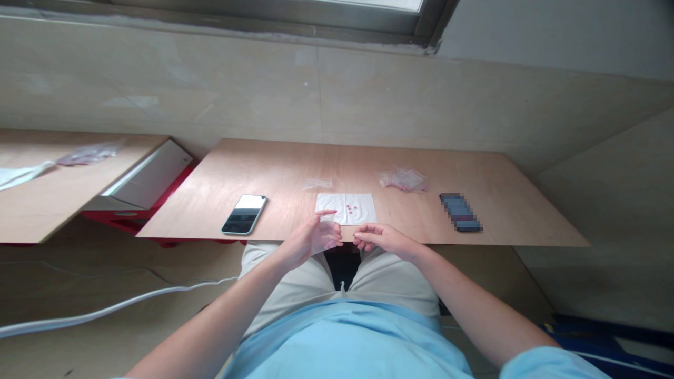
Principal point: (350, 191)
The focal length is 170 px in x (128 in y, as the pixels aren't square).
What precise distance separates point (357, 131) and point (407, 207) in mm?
420

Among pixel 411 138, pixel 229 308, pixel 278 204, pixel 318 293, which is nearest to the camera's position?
pixel 229 308

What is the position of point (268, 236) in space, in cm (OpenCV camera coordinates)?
(-21.2, 15.3, 44.1)

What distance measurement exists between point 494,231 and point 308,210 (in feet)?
1.797

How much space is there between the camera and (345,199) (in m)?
0.534

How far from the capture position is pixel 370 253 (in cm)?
51.7

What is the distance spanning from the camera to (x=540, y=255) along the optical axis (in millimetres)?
884

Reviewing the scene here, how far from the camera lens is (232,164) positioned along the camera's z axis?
0.599 metres

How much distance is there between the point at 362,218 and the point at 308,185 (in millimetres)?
225

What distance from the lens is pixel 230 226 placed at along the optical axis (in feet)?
1.440

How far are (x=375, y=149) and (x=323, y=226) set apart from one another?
0.530 metres

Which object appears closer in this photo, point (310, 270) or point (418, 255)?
point (418, 255)

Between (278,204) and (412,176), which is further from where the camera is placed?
(412,176)

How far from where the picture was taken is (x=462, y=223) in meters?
0.485

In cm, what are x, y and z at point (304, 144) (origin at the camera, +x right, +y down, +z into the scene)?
(-19.5, -26.1, 71.4)

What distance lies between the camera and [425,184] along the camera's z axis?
606mm

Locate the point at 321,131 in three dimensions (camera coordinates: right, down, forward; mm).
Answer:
(-114, -310, 664)

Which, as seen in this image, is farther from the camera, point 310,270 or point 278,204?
point 278,204

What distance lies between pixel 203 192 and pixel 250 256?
0.295 metres

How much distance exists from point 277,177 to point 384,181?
0.362 metres

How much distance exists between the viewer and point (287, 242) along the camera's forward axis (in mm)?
303

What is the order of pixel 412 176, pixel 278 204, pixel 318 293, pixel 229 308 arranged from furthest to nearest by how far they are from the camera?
pixel 412 176, pixel 278 204, pixel 318 293, pixel 229 308

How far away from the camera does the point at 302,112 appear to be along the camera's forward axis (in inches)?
23.54
